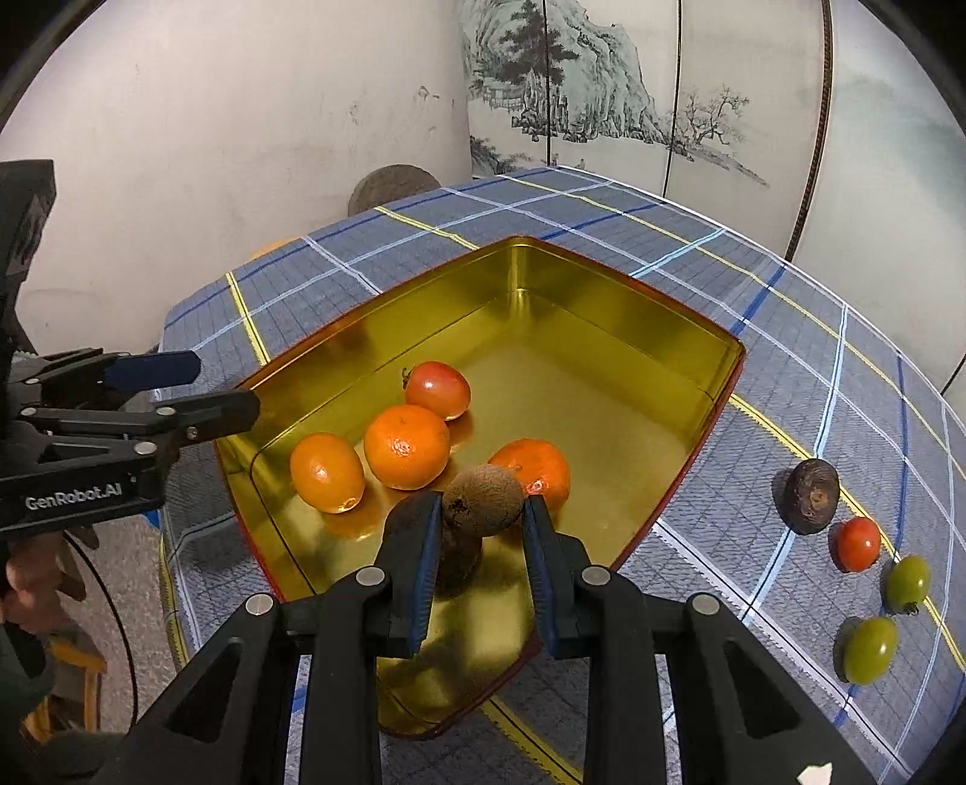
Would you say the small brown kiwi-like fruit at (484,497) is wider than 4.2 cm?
no
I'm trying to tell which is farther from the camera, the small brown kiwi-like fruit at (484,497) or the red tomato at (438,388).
red tomato
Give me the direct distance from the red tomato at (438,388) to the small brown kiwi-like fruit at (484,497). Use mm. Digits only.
84
